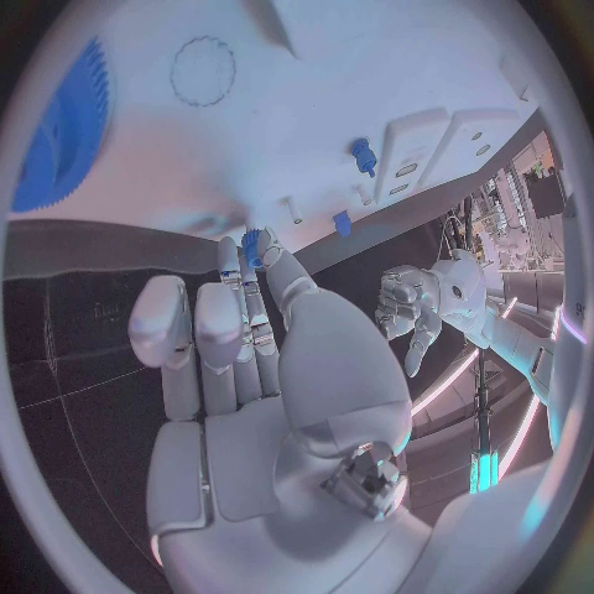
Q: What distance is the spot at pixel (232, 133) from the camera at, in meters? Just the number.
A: 0.061
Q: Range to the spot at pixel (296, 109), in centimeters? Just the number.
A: 6.0
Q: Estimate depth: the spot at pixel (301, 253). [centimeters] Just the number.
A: 32.2
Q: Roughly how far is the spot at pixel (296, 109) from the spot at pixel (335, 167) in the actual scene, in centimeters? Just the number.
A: 6.2
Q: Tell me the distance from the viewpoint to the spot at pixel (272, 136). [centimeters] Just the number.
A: 7.2
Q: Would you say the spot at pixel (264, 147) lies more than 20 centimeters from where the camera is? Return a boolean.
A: false
